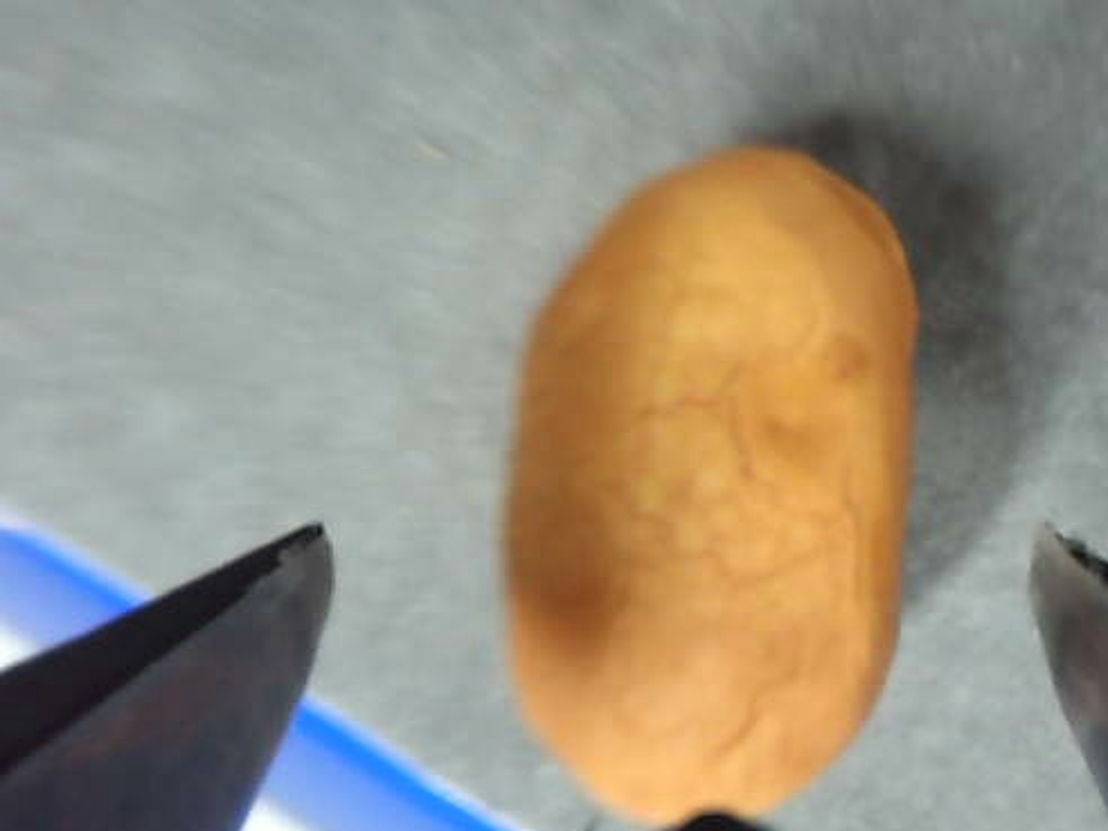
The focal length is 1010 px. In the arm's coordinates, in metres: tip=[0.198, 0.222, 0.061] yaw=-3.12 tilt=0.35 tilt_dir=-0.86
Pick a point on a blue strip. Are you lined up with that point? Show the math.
Blue strip: at (413, 789)
Going straight down, the gripper lands at: (710, 601)
Offset right in the image ~ -0.071 m
Offset up in the image ~ -0.064 m
Image right, in the arm's axes = (cos(yaw), sin(yaw)) = (cos(-3.12), sin(-3.12)) = (-1.000, -0.022)
Image up, in the arm's axes = (-sin(yaw), cos(yaw)) = (0.022, -1.000)
Move = offset right * image right + offset up * image up = -0.071 * (-1.000, -0.022) + (-0.064) * (0.022, -1.000) = (0.070, 0.066) m
Goal = tip + move = (0.198, 0.222) + (0.070, 0.066) = (0.268, 0.288) m
Distance to move = sqrt(0.070**2 + 0.066**2) = 0.096 m
Lined up (within 0.02 m)? 0.096 >= 0.02, so no
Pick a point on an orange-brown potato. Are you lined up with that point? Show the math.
Orange-brown potato: at (717, 498)
Going straight down, the gripper lands at: (710, 601)
Offset right in the image ~ 0.000 m
Offset up in the image ~ 0.013 m
Image right, in the arm's axes = (cos(yaw), sin(yaw)) = (cos(-3.12), sin(-3.12)) = (-1.000, -0.022)
Image up, in the arm's axes = (-sin(yaw), cos(yaw)) = (0.022, -1.000)
Move = offset right * image right + offset up * image up = 0.000 * (-1.000, -0.022) + 0.013 * (0.022, -1.000) = (0.000, -0.013) m
Goal = tip + move = (0.198, 0.222) + (0.000, -0.013) = (0.198, 0.209) m
Distance to move = sqrt(0.000**2 + (-0.013)**2) = 0.013 m
Lined up (within 0.02 m)? 0.013 < 0.02, so yes
